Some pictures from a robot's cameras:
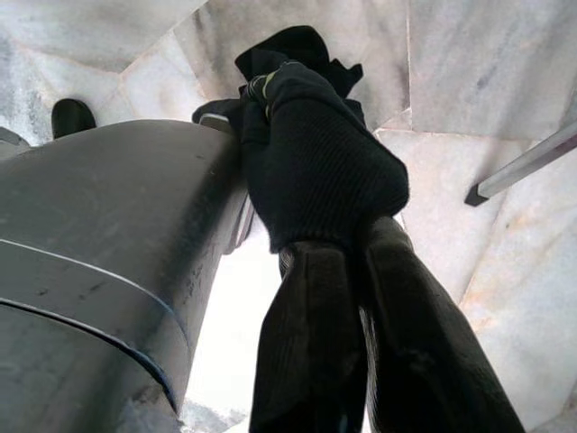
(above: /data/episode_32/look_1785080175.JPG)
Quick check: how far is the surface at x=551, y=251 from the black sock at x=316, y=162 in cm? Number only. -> 75.7
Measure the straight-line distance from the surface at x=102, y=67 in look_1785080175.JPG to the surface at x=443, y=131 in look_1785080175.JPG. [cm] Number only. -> 55.4
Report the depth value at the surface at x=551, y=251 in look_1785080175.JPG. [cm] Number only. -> 67.2
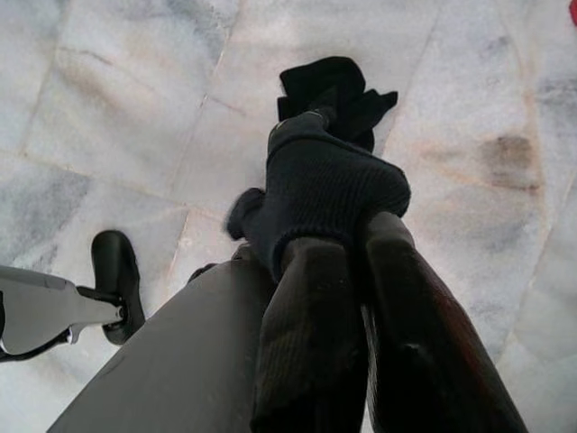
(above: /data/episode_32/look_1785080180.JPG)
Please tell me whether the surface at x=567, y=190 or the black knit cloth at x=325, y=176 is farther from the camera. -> surface at x=567, y=190
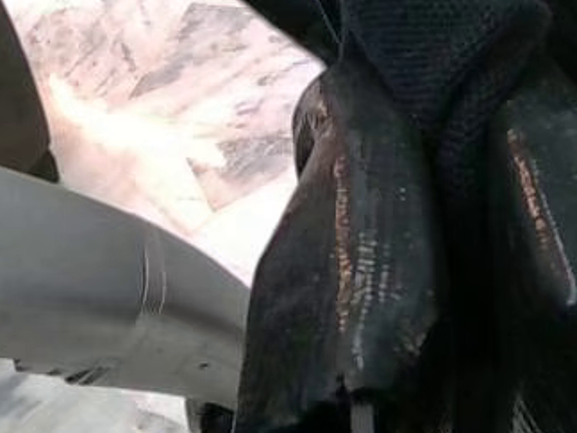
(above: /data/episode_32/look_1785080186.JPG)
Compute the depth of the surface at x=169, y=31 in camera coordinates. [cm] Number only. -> 130.4
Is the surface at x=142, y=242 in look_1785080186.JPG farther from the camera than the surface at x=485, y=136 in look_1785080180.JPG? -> no
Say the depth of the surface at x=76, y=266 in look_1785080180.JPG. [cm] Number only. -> 62.7
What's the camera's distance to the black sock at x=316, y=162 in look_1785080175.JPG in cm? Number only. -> 9.4
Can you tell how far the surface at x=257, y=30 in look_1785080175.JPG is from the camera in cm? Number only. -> 54.5
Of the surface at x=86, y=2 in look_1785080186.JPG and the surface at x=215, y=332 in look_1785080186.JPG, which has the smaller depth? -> surface at x=215, y=332 in look_1785080186.JPG
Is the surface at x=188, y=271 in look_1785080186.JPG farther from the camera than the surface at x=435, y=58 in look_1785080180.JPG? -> no
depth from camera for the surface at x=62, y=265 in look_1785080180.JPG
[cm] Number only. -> 62.7
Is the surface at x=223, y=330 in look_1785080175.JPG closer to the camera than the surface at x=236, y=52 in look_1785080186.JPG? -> yes
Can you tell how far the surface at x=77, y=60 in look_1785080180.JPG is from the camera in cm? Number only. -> 60.3
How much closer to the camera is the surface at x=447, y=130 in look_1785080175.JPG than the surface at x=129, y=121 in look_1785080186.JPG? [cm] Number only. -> 59.1
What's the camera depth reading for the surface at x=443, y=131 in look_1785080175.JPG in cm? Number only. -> 60.1
